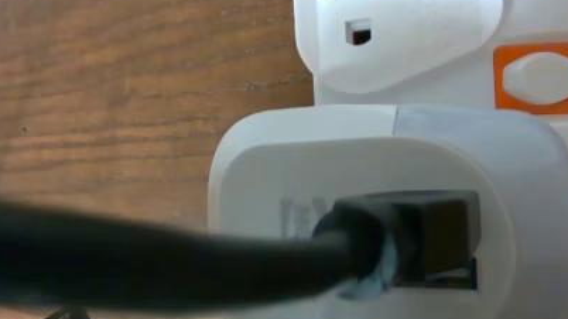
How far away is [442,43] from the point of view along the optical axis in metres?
0.10

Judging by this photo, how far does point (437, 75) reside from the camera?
0.10m

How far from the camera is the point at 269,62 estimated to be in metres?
0.15

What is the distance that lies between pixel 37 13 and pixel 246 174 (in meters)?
0.15

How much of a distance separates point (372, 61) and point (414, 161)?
0.04 meters

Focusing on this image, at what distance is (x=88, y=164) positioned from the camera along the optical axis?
17.8 cm

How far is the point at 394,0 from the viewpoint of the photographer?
105 millimetres

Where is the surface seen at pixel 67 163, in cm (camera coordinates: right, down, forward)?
(-8.4, 0.1, 18.2)

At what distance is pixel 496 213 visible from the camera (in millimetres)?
69

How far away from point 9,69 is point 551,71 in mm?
198

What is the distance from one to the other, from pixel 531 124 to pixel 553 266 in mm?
23

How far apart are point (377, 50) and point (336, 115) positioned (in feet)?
0.10

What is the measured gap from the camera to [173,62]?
16.4 cm

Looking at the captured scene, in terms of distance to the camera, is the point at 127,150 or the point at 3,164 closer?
the point at 127,150

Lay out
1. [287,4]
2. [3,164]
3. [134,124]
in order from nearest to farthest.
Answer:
[287,4], [134,124], [3,164]

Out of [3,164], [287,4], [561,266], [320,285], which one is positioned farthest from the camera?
[3,164]

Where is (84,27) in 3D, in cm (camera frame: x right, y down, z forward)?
(-7.6, -5.0, 17.9)

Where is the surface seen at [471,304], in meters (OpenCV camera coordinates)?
(0.030, 0.023, 0.071)

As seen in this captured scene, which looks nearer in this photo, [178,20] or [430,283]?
[430,283]

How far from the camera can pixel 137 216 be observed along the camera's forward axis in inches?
6.68

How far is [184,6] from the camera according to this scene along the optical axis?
6.37 inches

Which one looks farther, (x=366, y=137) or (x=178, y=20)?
(x=178, y=20)
